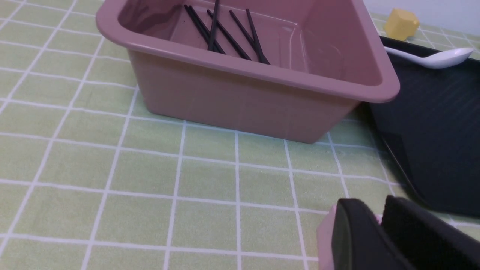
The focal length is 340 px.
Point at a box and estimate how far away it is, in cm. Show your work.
Position in the image: (243, 97)
Opposite edges: (134, 71), (394, 71)
Size in the image = 394 − 134 = 260 px
Real size ≈ 21.4 cm
Depth = focal length × real size ÷ size in the image = 340 × 21.4 ÷ 260 = 28.0 cm
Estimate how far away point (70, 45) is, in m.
0.362
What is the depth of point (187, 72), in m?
0.260
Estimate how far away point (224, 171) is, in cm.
29.2
